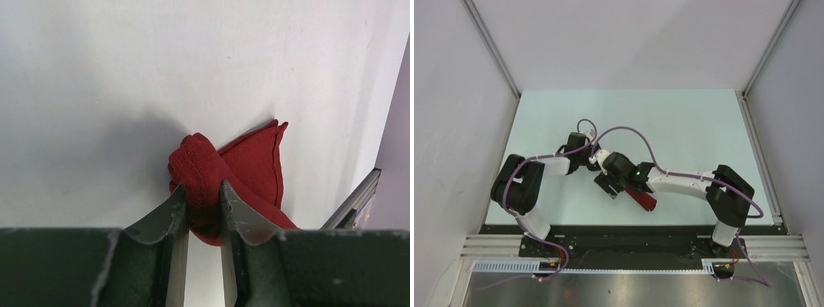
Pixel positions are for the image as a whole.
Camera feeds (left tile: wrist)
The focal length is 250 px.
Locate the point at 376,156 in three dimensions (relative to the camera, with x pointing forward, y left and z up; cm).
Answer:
(64.3, -44.1, -1.0)

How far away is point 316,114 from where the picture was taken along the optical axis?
0.969 ft

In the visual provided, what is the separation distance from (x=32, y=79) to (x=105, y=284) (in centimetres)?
9.5

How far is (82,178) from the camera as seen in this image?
0.400 feet

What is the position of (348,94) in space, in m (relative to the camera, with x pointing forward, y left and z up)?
(0.354, -0.202, 0.083)

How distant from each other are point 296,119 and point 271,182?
7.3cm

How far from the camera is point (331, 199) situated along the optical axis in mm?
448

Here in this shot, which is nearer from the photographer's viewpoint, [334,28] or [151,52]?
[151,52]

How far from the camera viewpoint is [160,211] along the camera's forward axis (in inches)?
3.80

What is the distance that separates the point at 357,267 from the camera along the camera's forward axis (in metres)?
0.03

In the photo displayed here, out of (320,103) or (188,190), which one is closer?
(188,190)

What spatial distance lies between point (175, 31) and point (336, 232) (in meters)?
0.13

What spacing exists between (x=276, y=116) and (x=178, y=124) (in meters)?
0.11

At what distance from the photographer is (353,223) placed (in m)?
0.58

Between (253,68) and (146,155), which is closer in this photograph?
(146,155)

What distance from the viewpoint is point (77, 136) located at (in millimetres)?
115

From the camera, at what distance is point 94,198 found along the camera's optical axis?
0.13m

